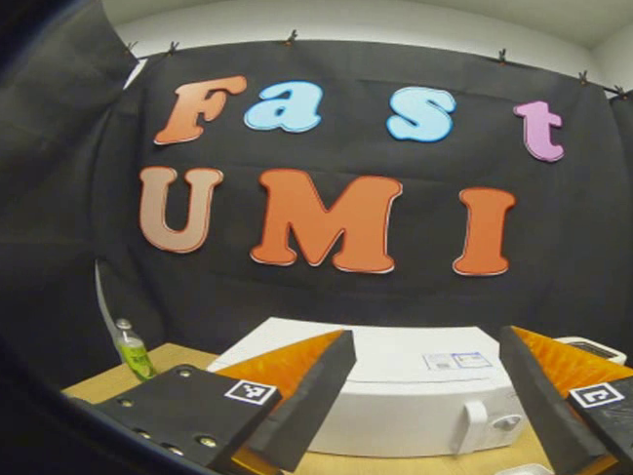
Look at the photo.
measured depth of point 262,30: 43.6 in.
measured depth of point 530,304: 28.2 in.
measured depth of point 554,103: 27.6 in.
